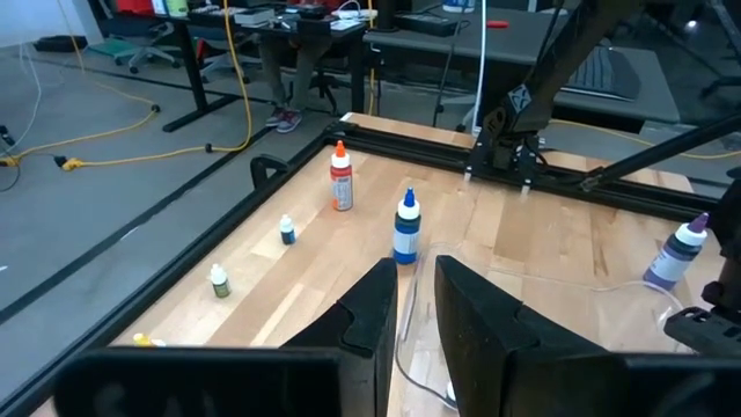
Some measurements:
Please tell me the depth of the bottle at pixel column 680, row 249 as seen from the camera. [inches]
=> 19.5 in
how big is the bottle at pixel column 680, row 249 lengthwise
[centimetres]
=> 11.8 cm
